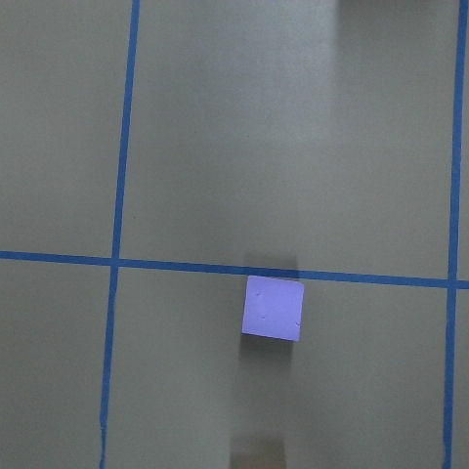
Could you tell me the width of the purple block?
59 millimetres.

Depth to the purple block, please.
477 millimetres.

